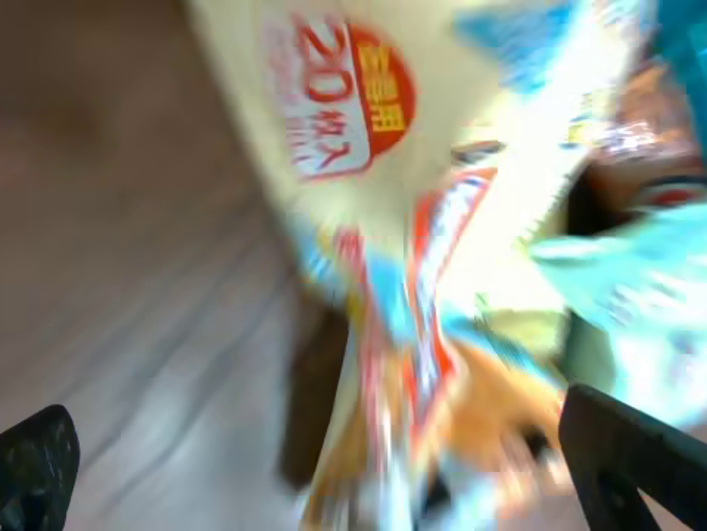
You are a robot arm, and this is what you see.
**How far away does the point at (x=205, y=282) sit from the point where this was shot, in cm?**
about 15.7 cm

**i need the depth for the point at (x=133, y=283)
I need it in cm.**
about 15.0 cm

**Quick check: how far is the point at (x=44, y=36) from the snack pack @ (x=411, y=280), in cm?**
about 12.8 cm

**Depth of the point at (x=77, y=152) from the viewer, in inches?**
about 5.3 in

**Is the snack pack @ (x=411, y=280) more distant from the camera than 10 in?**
no

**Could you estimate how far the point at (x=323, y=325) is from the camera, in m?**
about 0.177 m

